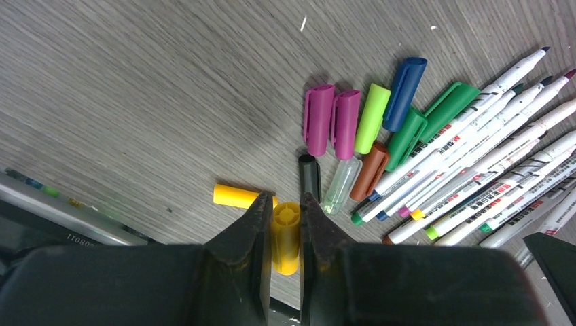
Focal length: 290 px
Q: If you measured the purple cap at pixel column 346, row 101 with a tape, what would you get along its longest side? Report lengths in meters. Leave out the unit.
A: 0.040
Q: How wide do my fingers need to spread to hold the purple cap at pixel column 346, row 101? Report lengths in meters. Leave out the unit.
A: 0.014
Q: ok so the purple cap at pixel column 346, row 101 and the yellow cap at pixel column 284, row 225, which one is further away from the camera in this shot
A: purple cap
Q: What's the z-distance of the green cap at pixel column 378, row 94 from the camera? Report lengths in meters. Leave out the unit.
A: 0.158
